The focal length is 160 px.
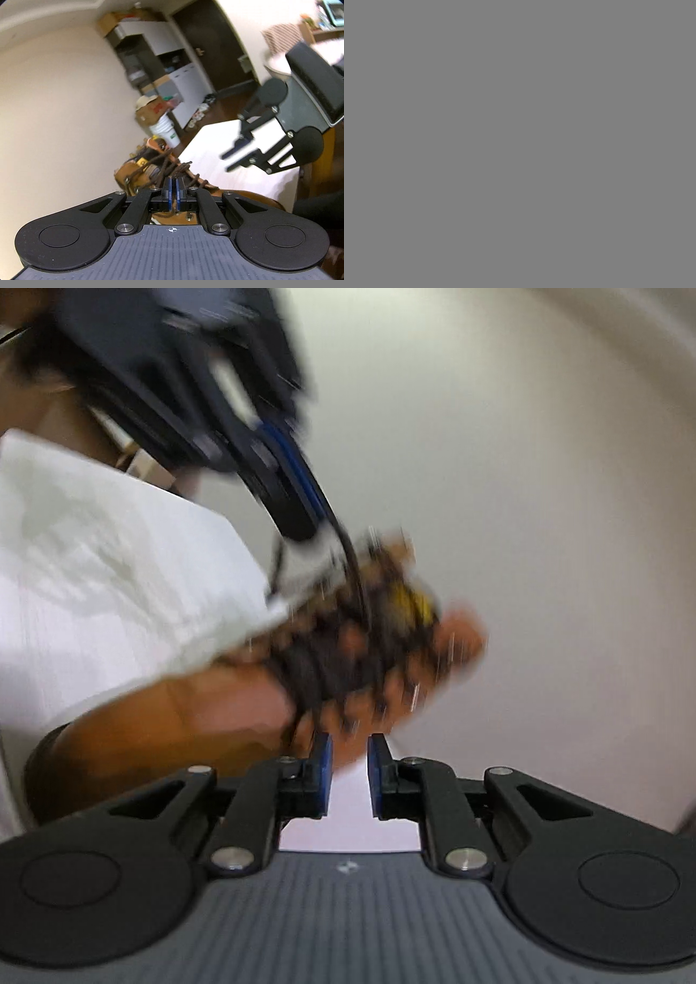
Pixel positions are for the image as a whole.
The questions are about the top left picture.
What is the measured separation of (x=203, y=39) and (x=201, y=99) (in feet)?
4.80

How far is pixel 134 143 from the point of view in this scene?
2178 millimetres

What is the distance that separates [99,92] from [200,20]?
9.216 ft

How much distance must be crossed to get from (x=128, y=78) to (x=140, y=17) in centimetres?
135.5

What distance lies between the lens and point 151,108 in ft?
7.03

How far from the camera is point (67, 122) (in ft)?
4.92

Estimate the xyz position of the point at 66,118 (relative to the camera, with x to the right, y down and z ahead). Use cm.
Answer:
(-116.6, -26.8, 150.6)

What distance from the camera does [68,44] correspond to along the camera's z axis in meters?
1.58

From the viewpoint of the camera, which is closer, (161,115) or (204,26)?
(161,115)

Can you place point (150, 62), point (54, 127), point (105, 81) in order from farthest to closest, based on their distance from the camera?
point (150, 62), point (105, 81), point (54, 127)

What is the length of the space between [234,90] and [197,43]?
140.0cm

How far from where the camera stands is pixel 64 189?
52.32 inches

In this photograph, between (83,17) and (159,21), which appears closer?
(83,17)

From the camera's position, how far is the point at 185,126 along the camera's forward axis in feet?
8.55

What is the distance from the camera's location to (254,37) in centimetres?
147.9

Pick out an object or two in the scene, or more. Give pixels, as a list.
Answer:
- tan leather boot [137,172]
- white table [215,146]

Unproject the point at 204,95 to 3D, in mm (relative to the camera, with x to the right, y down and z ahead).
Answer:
(709, -1032, 3396)

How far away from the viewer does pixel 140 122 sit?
7.596 feet
